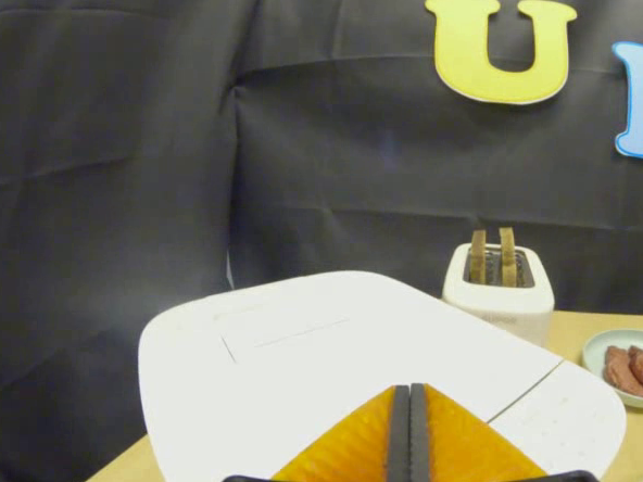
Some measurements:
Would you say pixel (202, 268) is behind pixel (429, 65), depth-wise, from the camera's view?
Yes
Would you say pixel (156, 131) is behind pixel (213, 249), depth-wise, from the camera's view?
No
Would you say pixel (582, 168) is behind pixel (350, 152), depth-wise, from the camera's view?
No
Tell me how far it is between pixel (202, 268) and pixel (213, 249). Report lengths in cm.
6.9 cm
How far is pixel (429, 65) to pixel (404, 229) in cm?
43.6 cm
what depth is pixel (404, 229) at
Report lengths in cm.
76.7 cm
